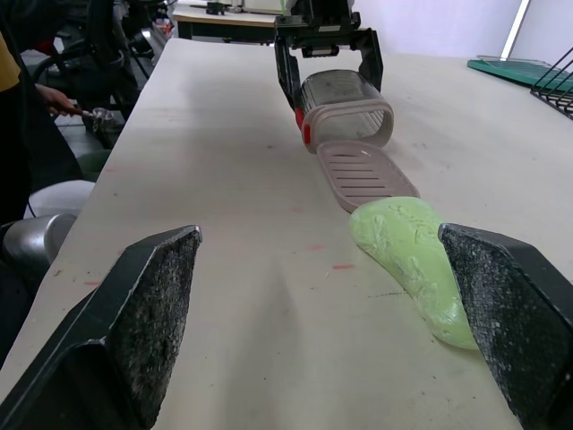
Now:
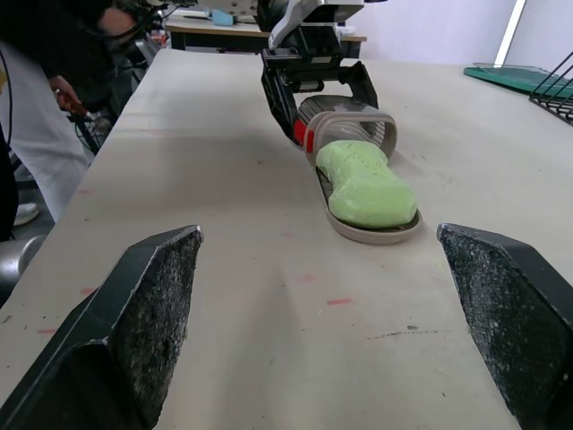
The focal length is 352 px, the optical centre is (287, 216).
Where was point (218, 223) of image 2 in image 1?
[233, 198]
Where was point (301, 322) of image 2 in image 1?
[309, 282]
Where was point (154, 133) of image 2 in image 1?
[168, 118]
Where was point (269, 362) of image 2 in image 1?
[282, 312]
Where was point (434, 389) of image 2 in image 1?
[425, 336]
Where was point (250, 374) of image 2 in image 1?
[265, 320]
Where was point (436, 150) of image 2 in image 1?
[436, 138]
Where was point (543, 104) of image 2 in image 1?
[544, 97]
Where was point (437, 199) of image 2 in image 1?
[435, 182]
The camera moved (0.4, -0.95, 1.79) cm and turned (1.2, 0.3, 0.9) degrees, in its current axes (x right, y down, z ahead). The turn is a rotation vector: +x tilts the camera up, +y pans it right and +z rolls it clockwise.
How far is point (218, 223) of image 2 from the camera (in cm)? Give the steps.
Same point in image 1: (233, 198)
Lens distortion: small
Without the rotation = (233, 198) rotated by (-1.2, -0.3, -0.9) degrees = (231, 206)
Parallax in y = 206 - 223 = -17 px
Pixels from centre = 206 - 216 = -10 px
Depth = (focal length * move down - pixels from centre * move ahead) / parallax = (352 * (-0.95) - (-10) * 1.79) / (-17) = (-334.4 - (-17.9)) / (-17) = -316.5 / (-17) = 18.6 cm
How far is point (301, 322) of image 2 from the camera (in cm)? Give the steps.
Same point in image 1: (309, 282)
Lens distortion: small
Without the rotation = (309, 282) rotated by (-1.2, -0.3, -0.9) degrees = (308, 289)
Parallax in y = 289 - 322 = -33 px
Pixels from centre = 289 - 216 = 73 px
Depth = (focal length * move down - pixels from centre * move ahead) / parallax = (352 * (-0.95) - 73 * 1.79) / (-33) = (-334.4 - 130.67) / (-33) = -465.07 / (-33) = 14.1 cm
